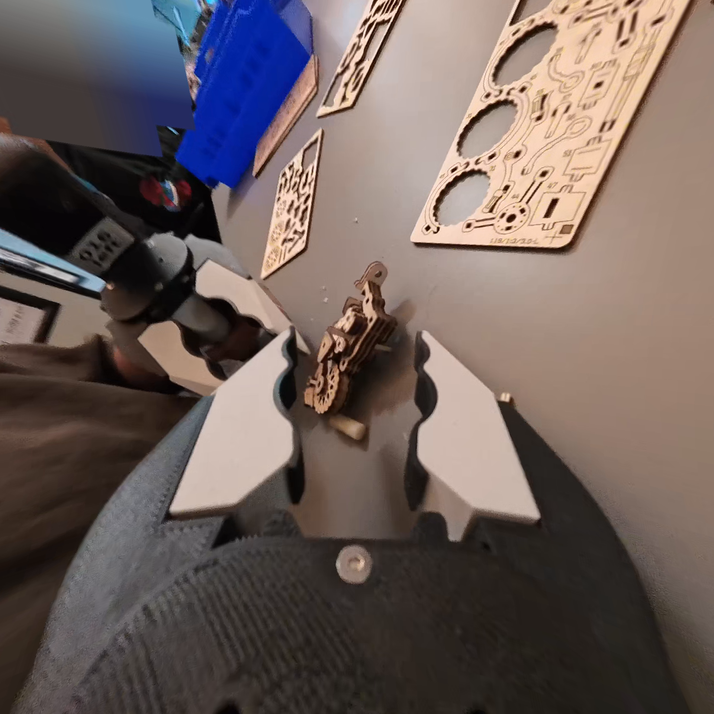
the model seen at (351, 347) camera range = 16 cm
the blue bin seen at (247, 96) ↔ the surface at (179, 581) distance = 62 cm
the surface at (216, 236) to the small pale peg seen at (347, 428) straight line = 122 cm
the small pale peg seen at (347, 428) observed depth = 18 cm
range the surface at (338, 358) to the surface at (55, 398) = 30 cm
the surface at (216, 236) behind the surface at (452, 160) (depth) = 97 cm
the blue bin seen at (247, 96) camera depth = 47 cm
